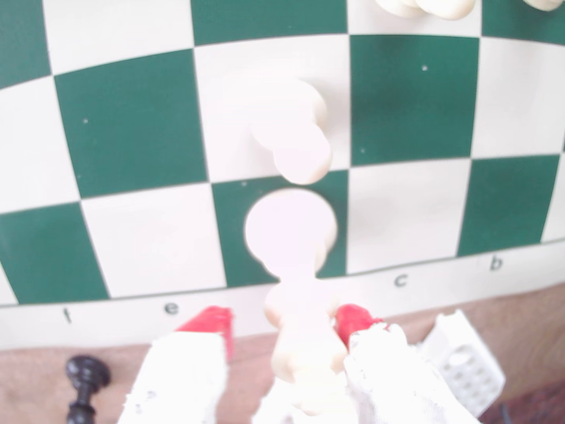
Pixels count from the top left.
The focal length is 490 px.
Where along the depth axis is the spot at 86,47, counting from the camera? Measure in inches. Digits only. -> 4.0
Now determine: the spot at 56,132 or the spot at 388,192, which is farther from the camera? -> spot at 388,192
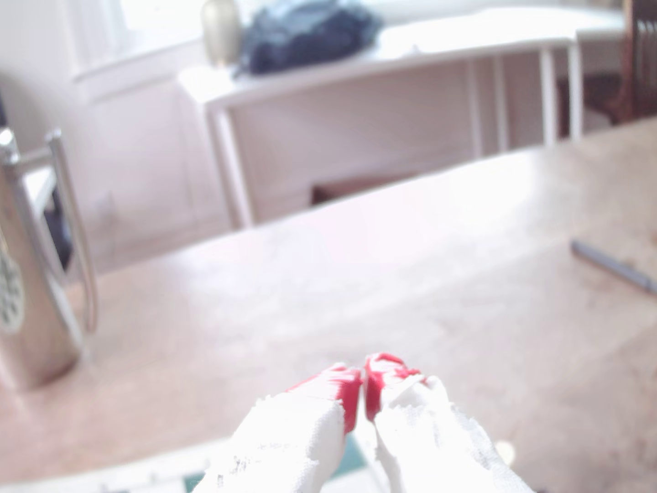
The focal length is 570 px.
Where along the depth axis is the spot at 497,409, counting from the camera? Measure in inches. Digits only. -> 13.5
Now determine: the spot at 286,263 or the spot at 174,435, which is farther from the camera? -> spot at 286,263
